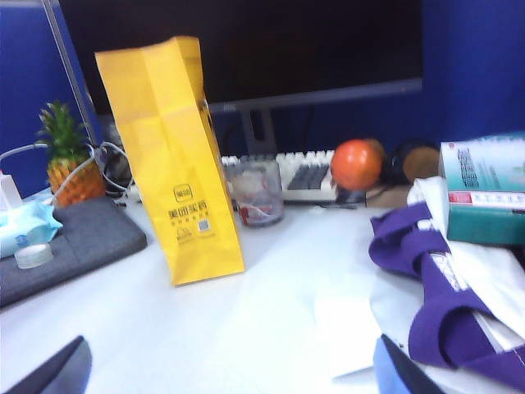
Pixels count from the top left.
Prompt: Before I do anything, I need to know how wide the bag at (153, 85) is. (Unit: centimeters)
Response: About 9.9 cm.

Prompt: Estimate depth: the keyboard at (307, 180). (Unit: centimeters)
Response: About 63.1 cm.

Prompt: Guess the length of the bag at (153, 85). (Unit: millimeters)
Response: About 275 mm.

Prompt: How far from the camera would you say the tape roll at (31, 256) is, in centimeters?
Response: About 54.4 cm.

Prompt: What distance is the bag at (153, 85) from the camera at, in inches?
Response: About 15.3 in.

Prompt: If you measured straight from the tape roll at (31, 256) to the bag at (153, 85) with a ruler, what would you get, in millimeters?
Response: About 340 mm.

